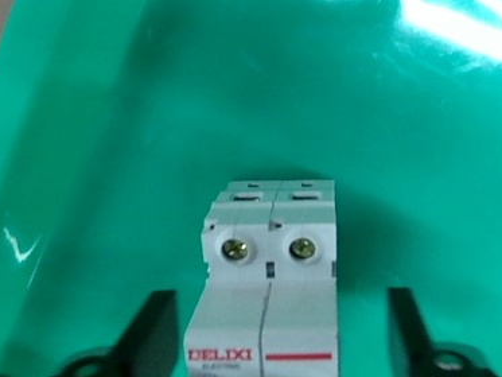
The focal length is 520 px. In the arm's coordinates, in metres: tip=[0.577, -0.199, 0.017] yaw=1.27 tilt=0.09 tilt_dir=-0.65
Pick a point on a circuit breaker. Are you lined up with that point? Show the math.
Circuit breaker: pixel (269, 313)
Where the gripper would land: (281, 310)
Gap right in the image ~ 0.000 m
Gap up in the image ~ 0.019 m
Image right, in the arm's axes = (cos(yaw), sin(yaw)) = (cos(1.27), sin(1.27)) = (0.296, 0.955)
Image up, in the arm's axes = (-sin(yaw), cos(yaw)) = (-0.955, 0.296)
Move = gap right * image right + gap up * image up = 0.000 * (0.296, 0.955) + 0.019 * (-0.955, 0.296) = (-0.018, 0.006) m
Target = tip + move = (0.577, -0.199) + (-0.018, 0.006) = (0.559, -0.193) m
Distance to move = sqrt((-0.018)**2 + 0.006**2) = 0.019 m
Lined up (within 0.02 m)? 0.019 < 0.02, so yes
